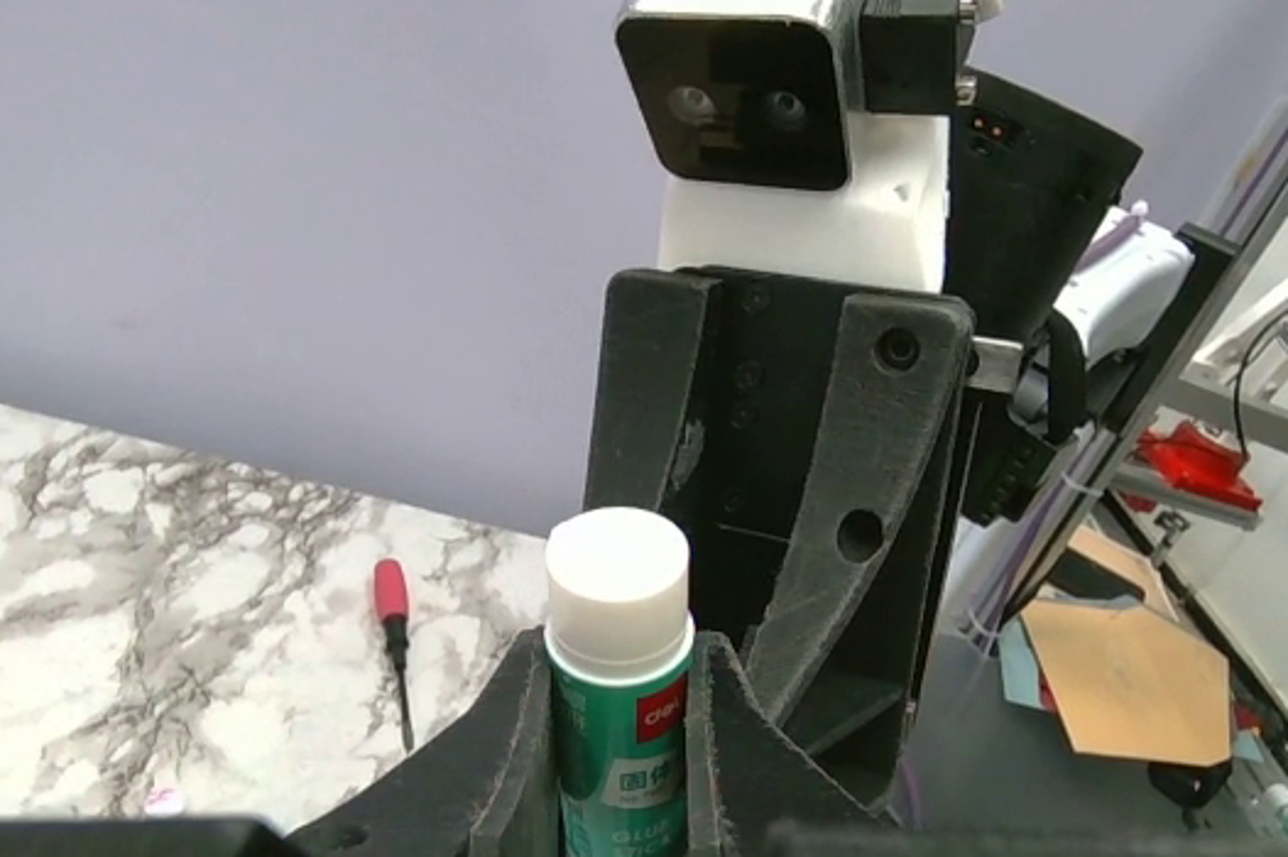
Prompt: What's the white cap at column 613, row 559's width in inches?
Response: 0.7 inches.

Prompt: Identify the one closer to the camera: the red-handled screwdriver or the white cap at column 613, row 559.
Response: The white cap.

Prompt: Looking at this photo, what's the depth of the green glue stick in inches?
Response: 4.5 inches.

